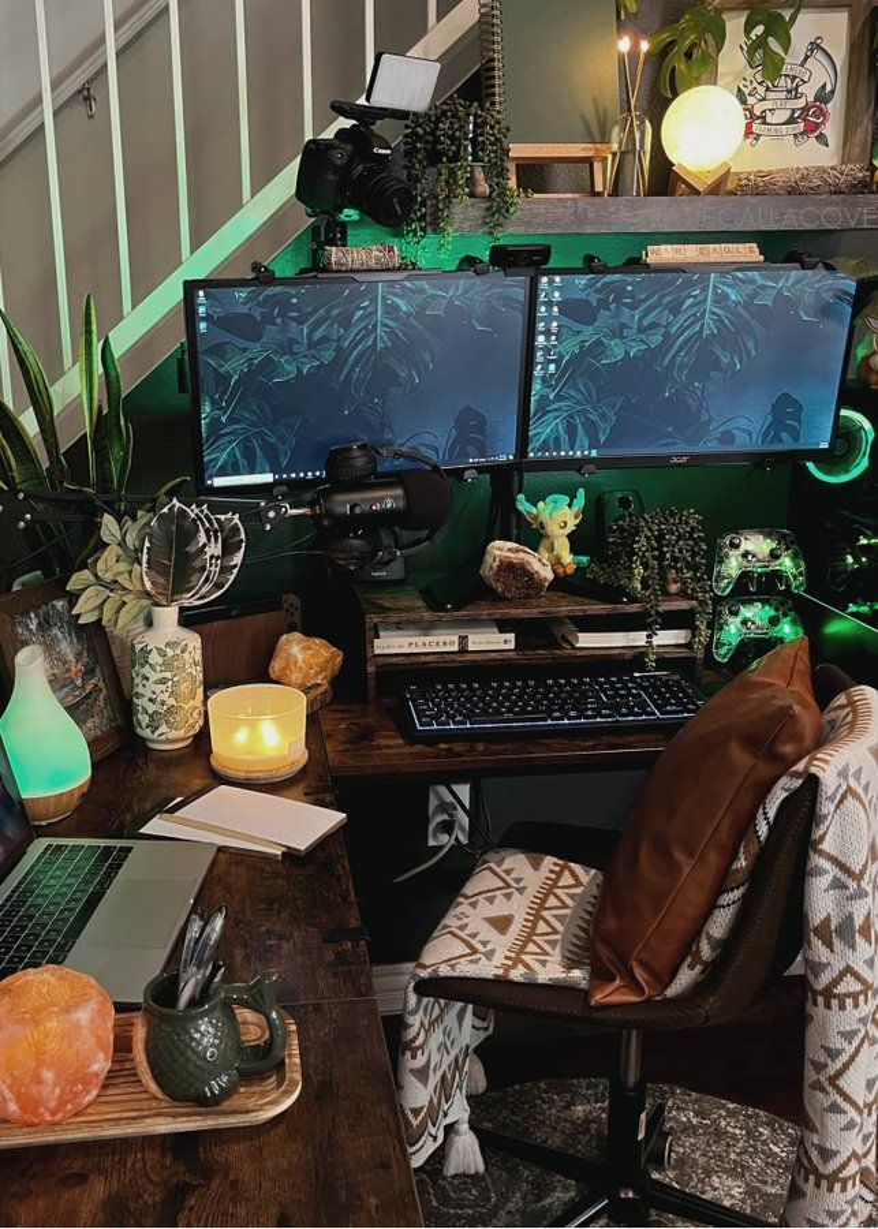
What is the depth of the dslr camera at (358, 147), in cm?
219.1
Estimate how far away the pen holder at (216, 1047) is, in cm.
109.7
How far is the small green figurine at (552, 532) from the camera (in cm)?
247.5
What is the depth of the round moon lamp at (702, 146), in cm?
243.8
